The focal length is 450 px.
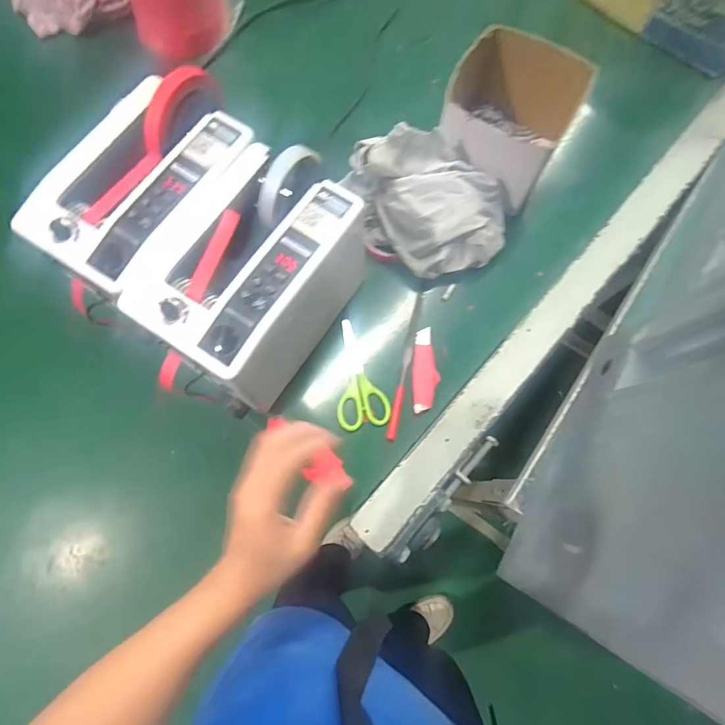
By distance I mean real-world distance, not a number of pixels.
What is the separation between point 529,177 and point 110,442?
129.3cm

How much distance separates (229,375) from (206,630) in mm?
184

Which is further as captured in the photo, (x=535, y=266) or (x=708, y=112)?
(x=708, y=112)

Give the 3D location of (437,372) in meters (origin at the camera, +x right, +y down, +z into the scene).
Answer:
(0.086, 0.011, 0.516)

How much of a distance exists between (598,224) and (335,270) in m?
0.376

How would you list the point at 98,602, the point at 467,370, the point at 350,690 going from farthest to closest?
the point at 98,602 → the point at 467,370 → the point at 350,690

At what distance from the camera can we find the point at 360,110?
60.2 cm

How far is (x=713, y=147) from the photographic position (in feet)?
2.019

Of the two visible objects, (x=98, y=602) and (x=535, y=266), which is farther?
(x=98, y=602)

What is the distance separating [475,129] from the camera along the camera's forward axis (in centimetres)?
49.0

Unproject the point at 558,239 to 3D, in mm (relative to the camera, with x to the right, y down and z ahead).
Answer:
(256, -160, 582)

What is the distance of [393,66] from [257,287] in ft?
1.462

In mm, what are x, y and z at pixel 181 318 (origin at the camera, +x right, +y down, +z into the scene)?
(-157, -38, 387)

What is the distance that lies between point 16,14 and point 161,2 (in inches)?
9.63

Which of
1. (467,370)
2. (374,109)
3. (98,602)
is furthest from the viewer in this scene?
(98,602)

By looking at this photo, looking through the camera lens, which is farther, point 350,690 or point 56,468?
point 56,468

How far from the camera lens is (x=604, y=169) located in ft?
2.250

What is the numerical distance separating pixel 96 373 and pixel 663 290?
141.5 centimetres

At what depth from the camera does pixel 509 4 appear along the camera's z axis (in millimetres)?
682

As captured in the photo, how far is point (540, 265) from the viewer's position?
56.2 centimetres

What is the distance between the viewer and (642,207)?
568 millimetres

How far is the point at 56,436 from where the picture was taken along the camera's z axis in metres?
1.278

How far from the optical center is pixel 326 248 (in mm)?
404
